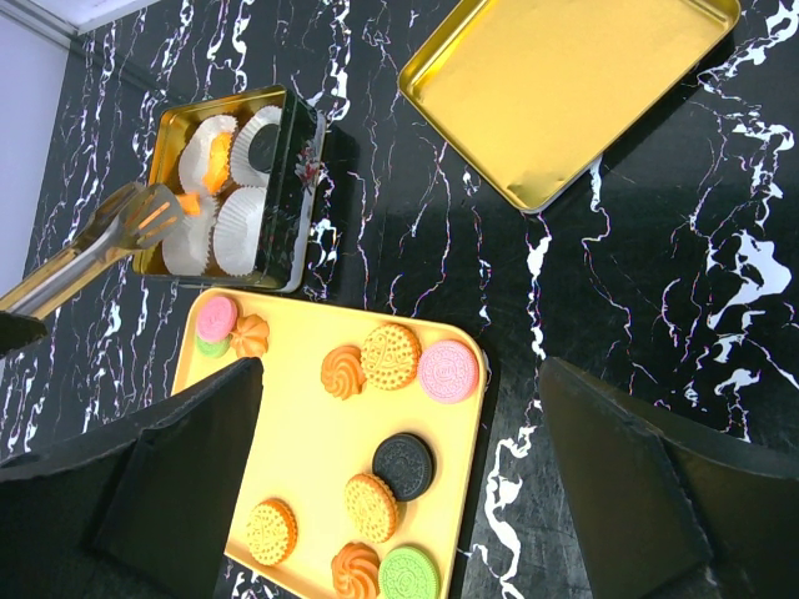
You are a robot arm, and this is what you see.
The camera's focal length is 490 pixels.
Which side of centre would the gold tin at x=531, y=86 appear on in a copy of this photo wrongly mirrored left-to-right once, right or left?
Left
Seen through the back of a slide of this image, which side holds the orange round cookie at x=270, y=523, left or right?
Right
